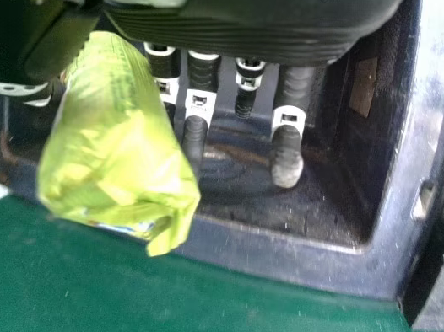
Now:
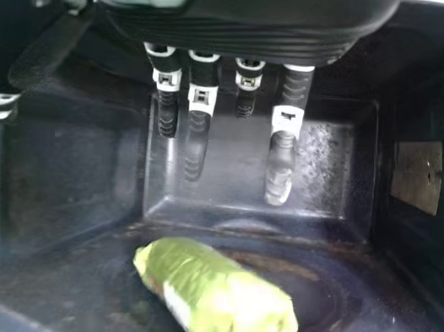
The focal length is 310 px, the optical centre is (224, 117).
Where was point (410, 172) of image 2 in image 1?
[360, 85]
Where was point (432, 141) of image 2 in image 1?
[373, 58]
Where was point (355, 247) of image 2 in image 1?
[319, 151]
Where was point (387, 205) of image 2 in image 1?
[345, 115]
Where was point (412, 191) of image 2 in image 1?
[359, 101]
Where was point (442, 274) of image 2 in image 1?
[365, 164]
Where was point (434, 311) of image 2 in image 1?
[356, 195]
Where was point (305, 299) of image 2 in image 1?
[261, 177]
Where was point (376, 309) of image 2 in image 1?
[314, 190]
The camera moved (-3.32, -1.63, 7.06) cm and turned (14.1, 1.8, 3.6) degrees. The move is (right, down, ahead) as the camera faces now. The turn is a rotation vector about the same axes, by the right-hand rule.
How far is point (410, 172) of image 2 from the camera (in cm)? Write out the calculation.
Same point in image 1: (360, 85)
Lens distortion: too large to triangulate
Depth by eye ≈ 24.9 cm
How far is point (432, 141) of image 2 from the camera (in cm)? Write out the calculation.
Same point in image 1: (373, 58)
Lens distortion: too large to triangulate
Depth by eye ≈ 20.9 cm
